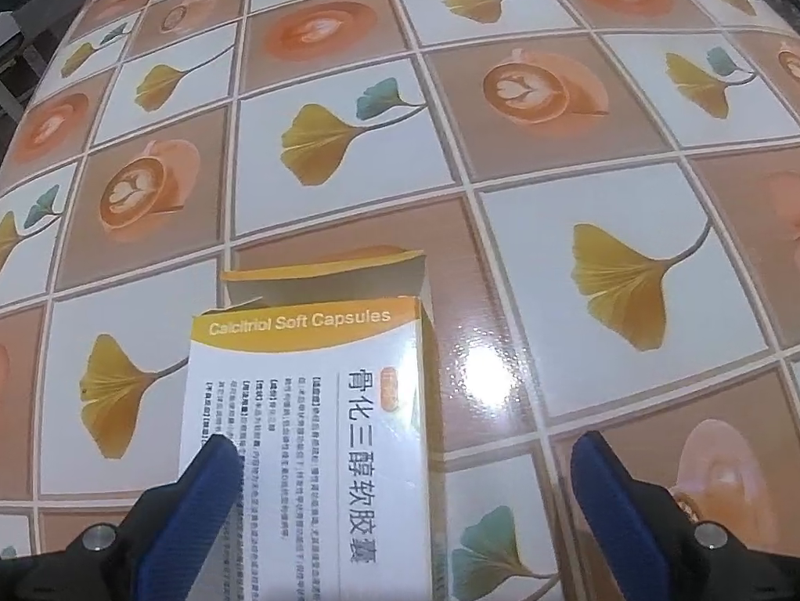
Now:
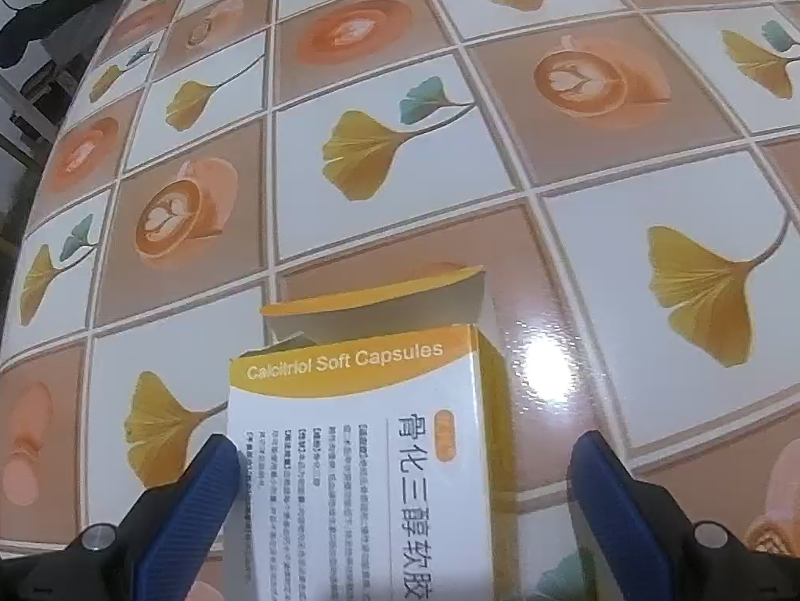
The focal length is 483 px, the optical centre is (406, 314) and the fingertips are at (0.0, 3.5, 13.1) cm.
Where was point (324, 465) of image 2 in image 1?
[279, 412]
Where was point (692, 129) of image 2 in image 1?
[625, 140]
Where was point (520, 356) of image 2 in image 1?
[450, 331]
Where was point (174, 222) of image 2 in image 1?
[137, 196]
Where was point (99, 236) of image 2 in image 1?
[63, 206]
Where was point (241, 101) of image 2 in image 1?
[209, 87]
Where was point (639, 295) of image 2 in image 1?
[564, 284]
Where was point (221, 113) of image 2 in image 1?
[188, 97]
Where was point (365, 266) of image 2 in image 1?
[313, 245]
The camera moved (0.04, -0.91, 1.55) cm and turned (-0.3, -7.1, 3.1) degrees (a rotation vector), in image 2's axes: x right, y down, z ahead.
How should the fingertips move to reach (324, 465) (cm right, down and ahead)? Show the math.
In image 1: (279, 412)
Lens distortion: small
Corrected for the turn = (279, 412) rotated by (0.3, 7.1, -3.1) degrees = (347, 412)
Disparity in y = 412 - 465 = -53 px
Pixels from centre = 412 - 314 = 98 px
Depth = (focal length * move down - pixels from centre * move ahead) / disparity = (483 * (-0.91) - 98 * 1.55) / (-53) = (-439.53 - 151.9) / (-53) = -591.43 / (-53) = 11.2 cm
Right of the camera ≈ -2.0 cm
Down from the camera ≈ 3.7 cm
From the fingertips = (right, down, depth) - fingertips = (-2.0, 3.7, 11.2) - (0.0, 3.5, 13.1) = (-2.0, 0.2, -1.9) cm
Between the fingers? yes
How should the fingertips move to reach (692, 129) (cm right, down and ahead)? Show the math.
In image 1: (625, 140)
Lens distortion: too large to triangulate
Depth ≈ 15.6 cm
Right of the camera ≈ 11.2 cm
Down from the camera ≈ -7.3 cm
From the fingertips = (right, down, depth) - fingertips = (11.2, -7.3, 15.6) - (0.0, 3.5, 13.1) = (11.2, -10.8, 2.5) cm
Between the fingers? no
